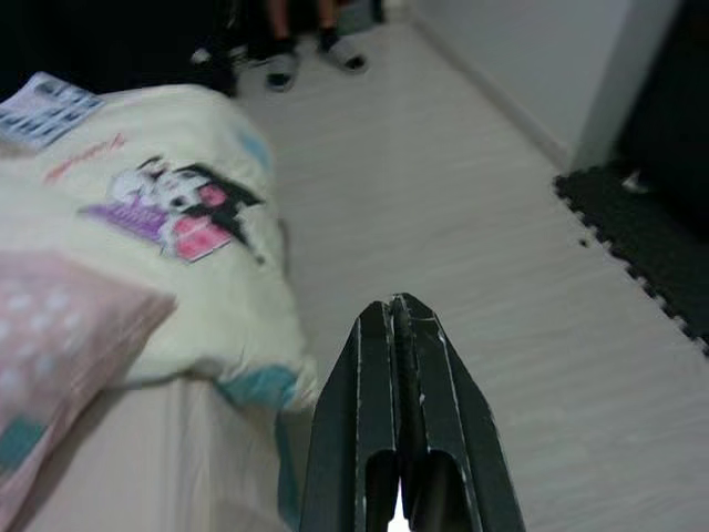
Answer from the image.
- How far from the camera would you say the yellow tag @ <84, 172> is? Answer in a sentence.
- I can't see the yellow tag here.
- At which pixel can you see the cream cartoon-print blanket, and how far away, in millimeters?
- <166, 211>, 551 mm
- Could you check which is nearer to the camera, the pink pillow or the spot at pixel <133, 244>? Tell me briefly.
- Looks like the pink pillow.
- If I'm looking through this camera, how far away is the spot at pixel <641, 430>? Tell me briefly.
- Roughly 842 mm.
